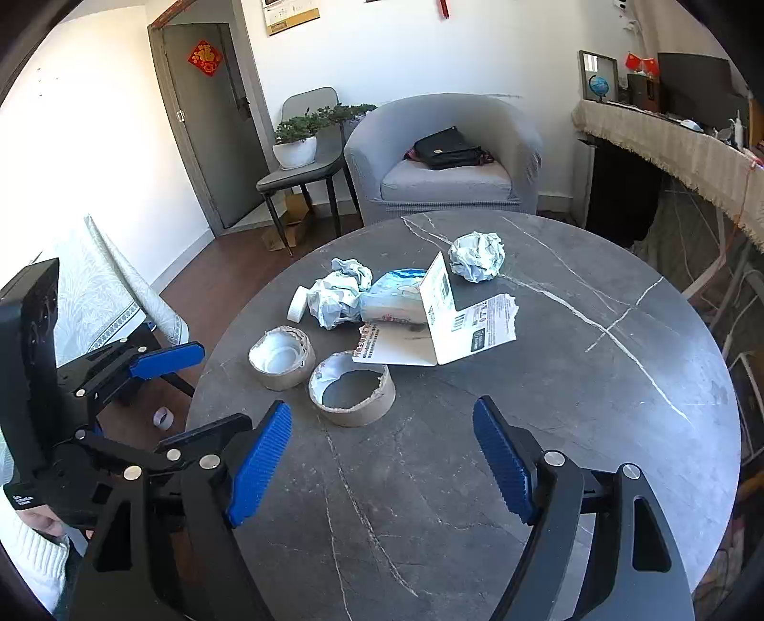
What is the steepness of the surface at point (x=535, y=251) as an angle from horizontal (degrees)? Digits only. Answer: 0
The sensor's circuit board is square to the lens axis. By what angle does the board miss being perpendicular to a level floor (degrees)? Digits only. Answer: 41
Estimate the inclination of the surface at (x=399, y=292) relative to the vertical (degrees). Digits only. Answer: 70
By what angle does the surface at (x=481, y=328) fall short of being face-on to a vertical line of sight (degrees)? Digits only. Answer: 32
